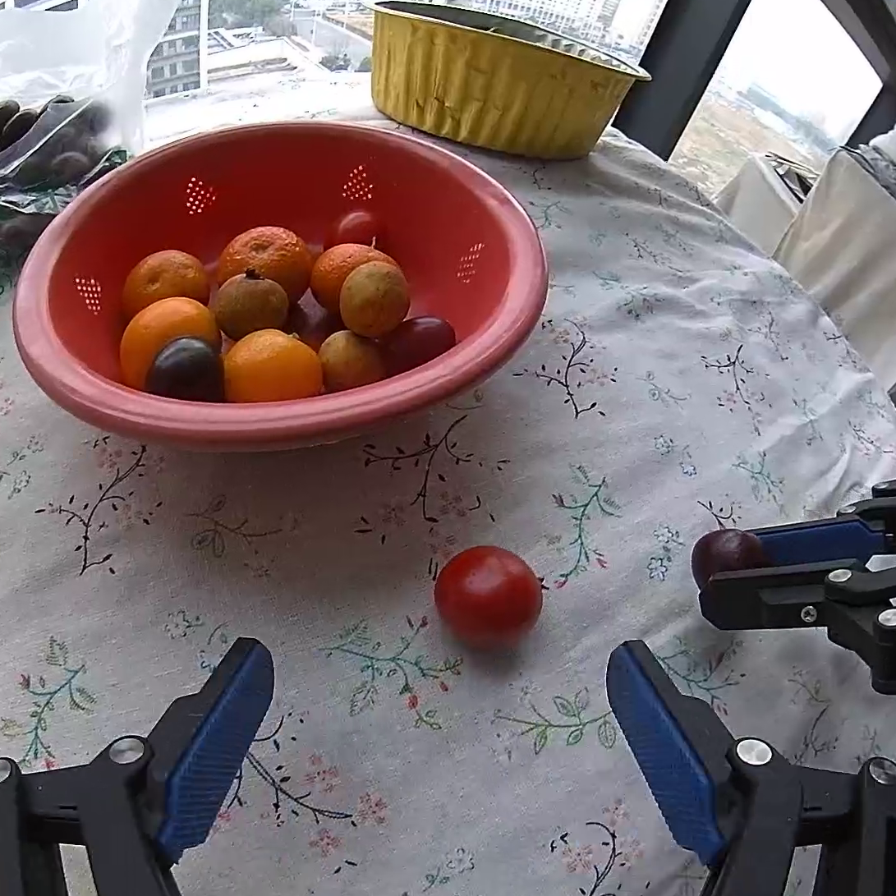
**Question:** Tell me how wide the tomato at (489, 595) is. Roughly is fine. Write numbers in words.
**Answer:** three centimetres

